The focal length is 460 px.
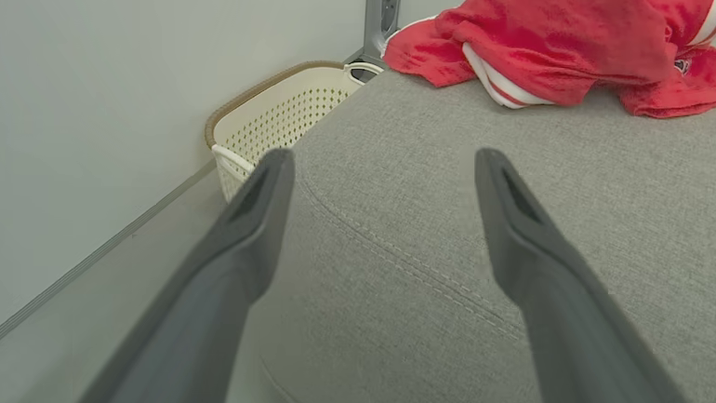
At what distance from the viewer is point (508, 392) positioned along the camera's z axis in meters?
0.25

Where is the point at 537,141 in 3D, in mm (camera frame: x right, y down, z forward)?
(124, -42, 310)

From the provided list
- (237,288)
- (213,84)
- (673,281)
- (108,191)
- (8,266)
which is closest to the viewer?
(237,288)

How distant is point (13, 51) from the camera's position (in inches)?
15.12

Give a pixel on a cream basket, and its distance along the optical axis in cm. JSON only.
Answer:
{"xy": [281, 111], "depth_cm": 75.4}

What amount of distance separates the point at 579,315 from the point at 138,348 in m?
0.06

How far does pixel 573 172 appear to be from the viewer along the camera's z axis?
291 mm

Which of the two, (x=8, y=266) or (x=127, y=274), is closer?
(x=8, y=266)

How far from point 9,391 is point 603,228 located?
22.07 inches

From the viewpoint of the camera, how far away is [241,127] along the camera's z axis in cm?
68.3

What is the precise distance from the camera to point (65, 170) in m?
0.48

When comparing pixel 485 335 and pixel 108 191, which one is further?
pixel 108 191

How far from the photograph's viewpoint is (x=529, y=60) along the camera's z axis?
31.4 centimetres

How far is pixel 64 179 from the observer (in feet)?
1.60

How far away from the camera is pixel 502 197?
0.09m

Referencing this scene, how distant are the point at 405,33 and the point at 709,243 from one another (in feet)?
0.96

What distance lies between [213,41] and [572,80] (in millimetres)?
458

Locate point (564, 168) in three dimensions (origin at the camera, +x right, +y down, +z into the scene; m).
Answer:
(0.135, -0.021, 0.293)
